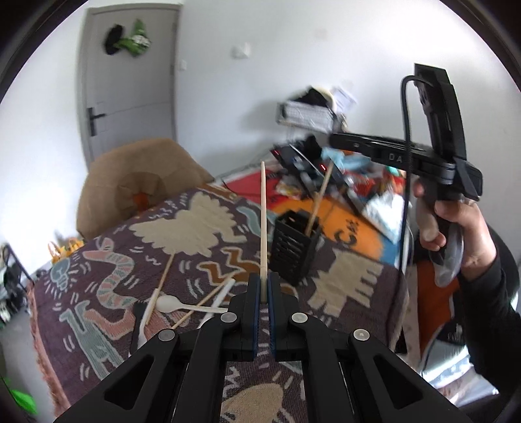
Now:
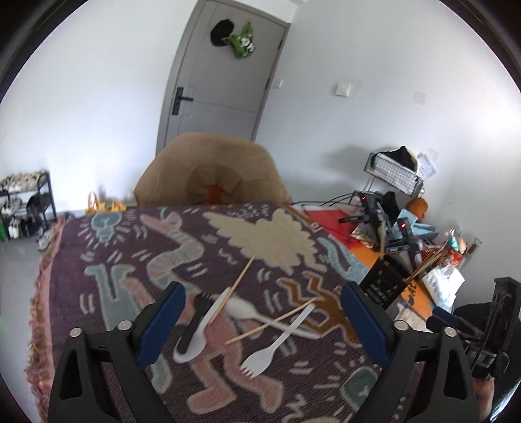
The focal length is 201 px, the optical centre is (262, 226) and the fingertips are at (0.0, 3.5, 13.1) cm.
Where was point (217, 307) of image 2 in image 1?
[149, 310]
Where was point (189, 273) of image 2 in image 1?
[127, 287]
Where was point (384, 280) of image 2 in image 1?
[291, 237]
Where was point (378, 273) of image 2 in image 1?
[280, 234]
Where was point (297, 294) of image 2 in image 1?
[217, 273]
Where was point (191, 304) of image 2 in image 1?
[131, 313]
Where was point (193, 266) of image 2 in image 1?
[128, 280]
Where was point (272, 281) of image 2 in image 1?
[192, 268]
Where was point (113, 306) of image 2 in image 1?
[84, 336]
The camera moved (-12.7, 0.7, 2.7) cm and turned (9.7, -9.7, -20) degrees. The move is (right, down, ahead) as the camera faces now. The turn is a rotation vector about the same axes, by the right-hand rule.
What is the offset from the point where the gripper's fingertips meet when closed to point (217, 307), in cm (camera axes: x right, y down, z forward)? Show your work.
Match in image 1: (149, 310)
Lens distortion: too large to triangulate
Depth ≈ 27.6 cm
Right of the camera ≈ -6.7 cm
Down from the camera ≈ 12.1 cm
From the fingertips = (right, down, depth) - fingertips = (-6.7, 12.1, 27.6) - (0.0, 3.5, 13.1) = (-6.7, 8.6, 14.5) cm
Between the fingers? no
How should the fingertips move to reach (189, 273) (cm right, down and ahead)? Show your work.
Match in image 1: (127, 287)
Lens distortion: too large to triangulate
Depth ≈ 32.1 cm
Right of the camera ≈ -12.4 cm
Down from the camera ≈ 8.1 cm
From the fingertips = (right, down, depth) - fingertips = (-12.4, 8.1, 32.1) - (0.0, 3.5, 13.1) = (-12.4, 4.6, 19.0) cm
Between the fingers? no
